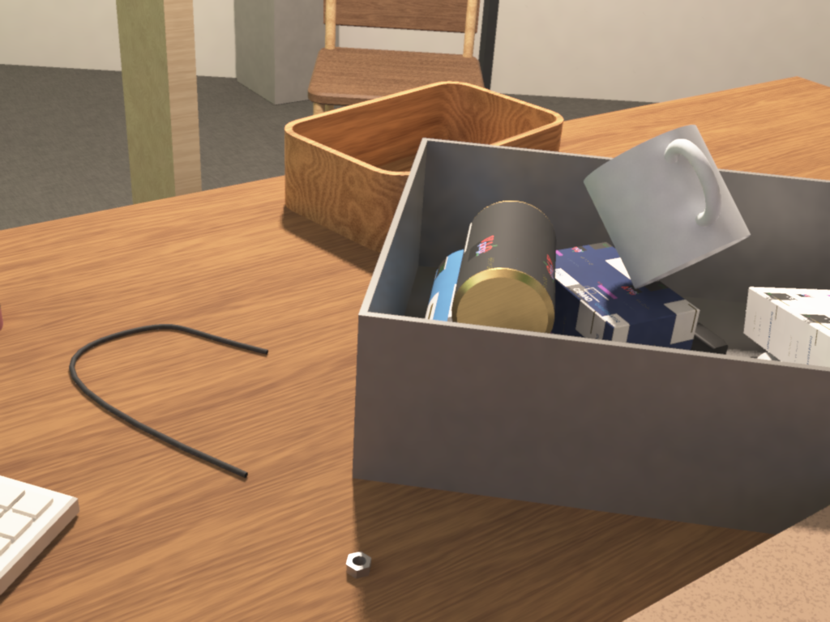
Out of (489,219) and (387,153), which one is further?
(387,153)

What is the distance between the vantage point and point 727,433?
0.590m

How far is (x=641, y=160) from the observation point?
68.0 centimetres

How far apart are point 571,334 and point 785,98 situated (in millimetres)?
844

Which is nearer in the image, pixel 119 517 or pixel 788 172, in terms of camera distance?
pixel 119 517

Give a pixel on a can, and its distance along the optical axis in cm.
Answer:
(507,270), 63.2 cm

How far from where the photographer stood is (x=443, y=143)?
83.7cm

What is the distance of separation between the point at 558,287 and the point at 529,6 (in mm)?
3334

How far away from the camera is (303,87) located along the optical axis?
3766mm

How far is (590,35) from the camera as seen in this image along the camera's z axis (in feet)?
12.839

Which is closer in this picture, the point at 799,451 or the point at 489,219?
the point at 799,451

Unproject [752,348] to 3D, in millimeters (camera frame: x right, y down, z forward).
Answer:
(269, 30, 807)

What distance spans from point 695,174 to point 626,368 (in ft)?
0.574

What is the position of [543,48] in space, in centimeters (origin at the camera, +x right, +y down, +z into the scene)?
(50.0, -102.3, 393.8)

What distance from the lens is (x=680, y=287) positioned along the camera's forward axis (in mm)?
873

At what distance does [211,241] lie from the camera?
3.013 ft

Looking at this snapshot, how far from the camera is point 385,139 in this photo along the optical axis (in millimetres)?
1083

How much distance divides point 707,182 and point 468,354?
195 mm
